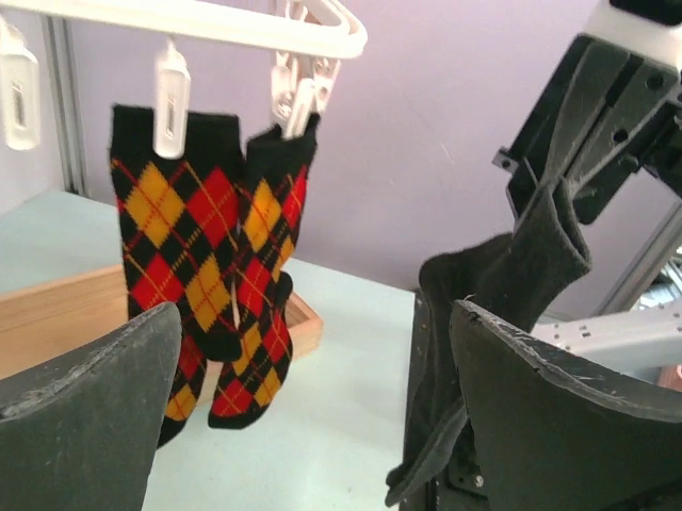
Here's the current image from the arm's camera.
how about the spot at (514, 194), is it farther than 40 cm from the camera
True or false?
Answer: false
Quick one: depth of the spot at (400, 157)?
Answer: 75.0 cm
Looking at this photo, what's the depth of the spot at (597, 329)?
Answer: 50.6 cm
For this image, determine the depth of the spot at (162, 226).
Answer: 27.9 cm
